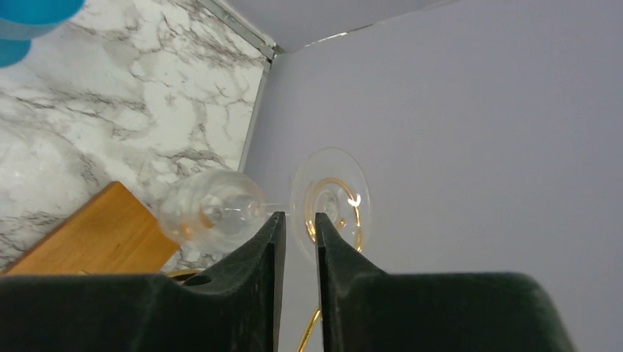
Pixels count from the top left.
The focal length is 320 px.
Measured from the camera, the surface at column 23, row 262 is 30.9 centimetres away.
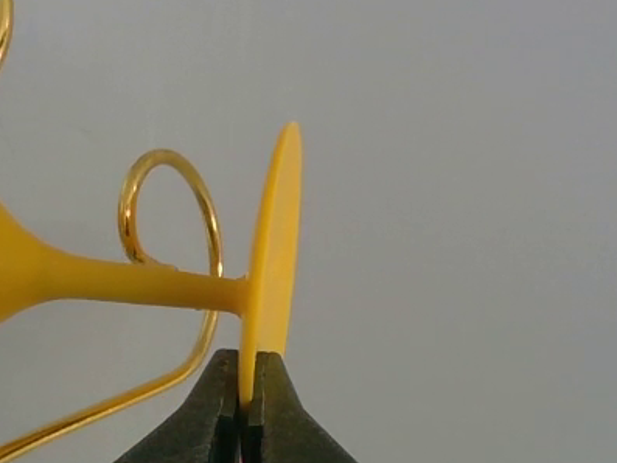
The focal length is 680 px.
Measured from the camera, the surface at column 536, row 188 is 29.2 centimetres away.
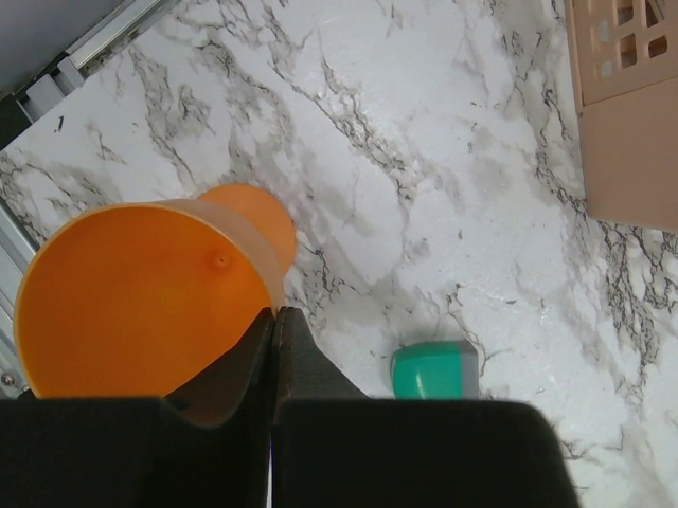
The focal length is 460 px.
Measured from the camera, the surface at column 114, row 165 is 29.1 centimetres away.
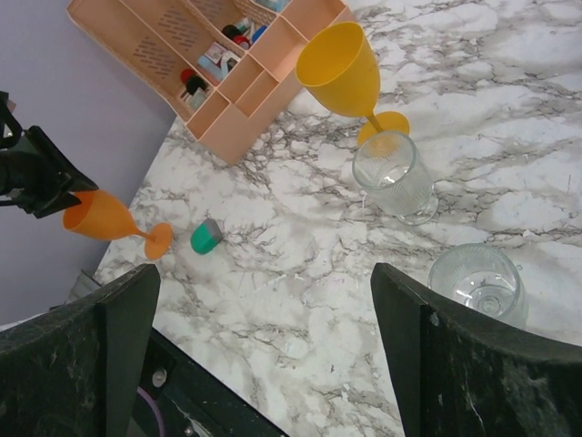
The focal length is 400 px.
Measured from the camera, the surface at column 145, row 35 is 79.1 centimetres away.
